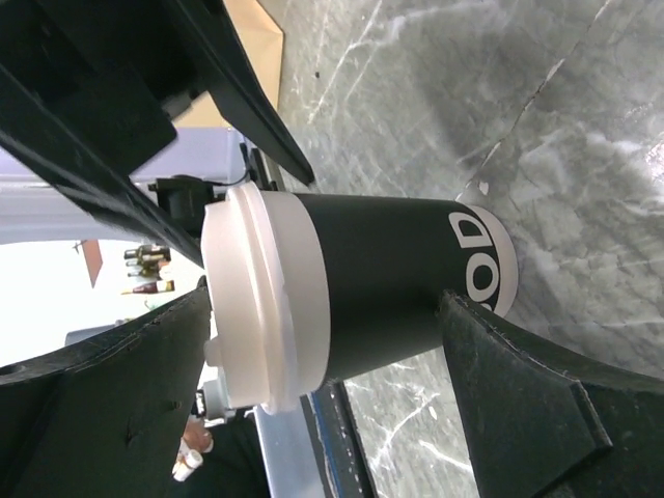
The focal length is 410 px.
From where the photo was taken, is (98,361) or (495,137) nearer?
(98,361)

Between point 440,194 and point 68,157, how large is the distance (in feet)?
0.56

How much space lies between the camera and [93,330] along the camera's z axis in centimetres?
240.4

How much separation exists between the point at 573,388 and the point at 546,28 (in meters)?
0.14

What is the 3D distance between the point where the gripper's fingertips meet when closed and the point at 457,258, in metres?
0.05

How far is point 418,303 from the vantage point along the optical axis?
0.15 meters

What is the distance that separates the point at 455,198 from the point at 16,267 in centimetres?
294.0

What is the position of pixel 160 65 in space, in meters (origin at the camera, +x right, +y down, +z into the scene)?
(-0.080, -0.081, 0.181)

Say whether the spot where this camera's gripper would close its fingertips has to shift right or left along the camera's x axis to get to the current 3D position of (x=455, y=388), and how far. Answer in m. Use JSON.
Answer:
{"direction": "right", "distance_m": 0.042}

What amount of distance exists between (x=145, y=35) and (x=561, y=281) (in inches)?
7.71

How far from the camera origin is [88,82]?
0.16m

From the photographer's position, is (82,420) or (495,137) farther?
(495,137)

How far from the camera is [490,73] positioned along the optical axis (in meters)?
0.18

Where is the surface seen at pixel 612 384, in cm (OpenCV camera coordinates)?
(4.2, 2.1, 6.3)

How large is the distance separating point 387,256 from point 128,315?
281.9 centimetres

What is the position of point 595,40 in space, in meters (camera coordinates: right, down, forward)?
(0.086, -0.069, 0.136)

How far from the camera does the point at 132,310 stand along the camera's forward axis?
2.58m

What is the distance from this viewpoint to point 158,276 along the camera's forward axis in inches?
106.03

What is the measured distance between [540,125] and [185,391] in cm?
15.9

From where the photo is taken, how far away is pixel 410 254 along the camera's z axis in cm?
14.9

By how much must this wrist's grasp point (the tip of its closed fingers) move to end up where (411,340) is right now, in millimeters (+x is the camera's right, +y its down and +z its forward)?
(32, 17, 4)

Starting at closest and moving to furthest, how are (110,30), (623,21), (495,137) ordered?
(623,21) → (110,30) → (495,137)

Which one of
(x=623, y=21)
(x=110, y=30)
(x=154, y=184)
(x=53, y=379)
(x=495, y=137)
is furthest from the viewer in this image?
(x=154, y=184)

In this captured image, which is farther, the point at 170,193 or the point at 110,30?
the point at 170,193

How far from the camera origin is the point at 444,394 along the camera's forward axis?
23.7 cm

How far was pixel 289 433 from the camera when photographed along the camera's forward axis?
59.4cm

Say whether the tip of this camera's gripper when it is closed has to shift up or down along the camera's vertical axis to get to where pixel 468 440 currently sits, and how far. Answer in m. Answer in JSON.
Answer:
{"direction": "down", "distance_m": 0.037}
